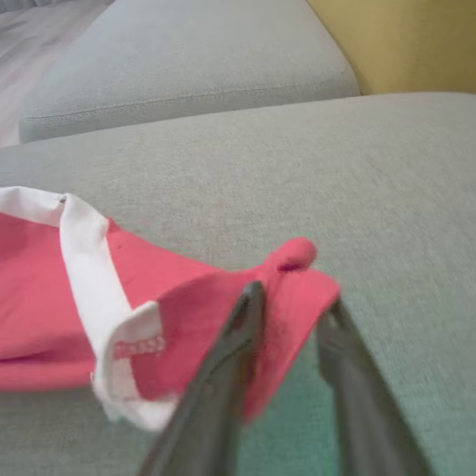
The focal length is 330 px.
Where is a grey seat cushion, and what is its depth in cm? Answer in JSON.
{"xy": [173, 58], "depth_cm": 50.8}
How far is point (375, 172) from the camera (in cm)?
25.7
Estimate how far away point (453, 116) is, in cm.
33.1
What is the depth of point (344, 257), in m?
0.203
